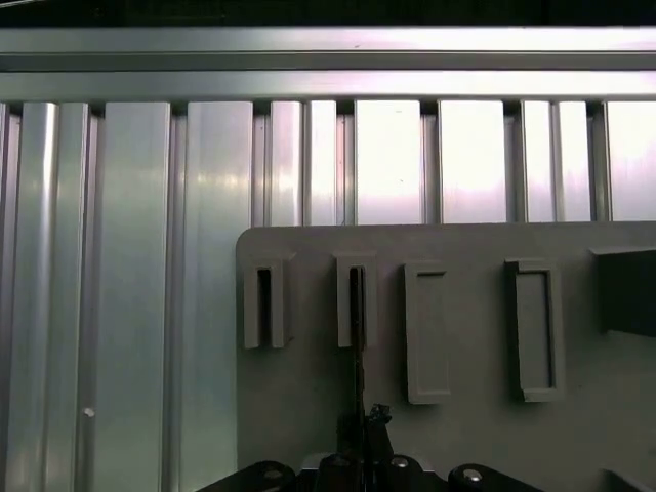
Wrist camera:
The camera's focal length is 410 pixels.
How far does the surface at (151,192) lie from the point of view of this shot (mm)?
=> 188 mm.
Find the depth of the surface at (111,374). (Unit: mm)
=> 184 mm.
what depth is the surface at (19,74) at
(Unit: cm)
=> 19.0 cm.
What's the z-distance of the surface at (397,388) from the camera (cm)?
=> 17.7 cm.
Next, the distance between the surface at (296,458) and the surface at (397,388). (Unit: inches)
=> 2.1 in.
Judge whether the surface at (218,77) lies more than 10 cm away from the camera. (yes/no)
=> Yes.
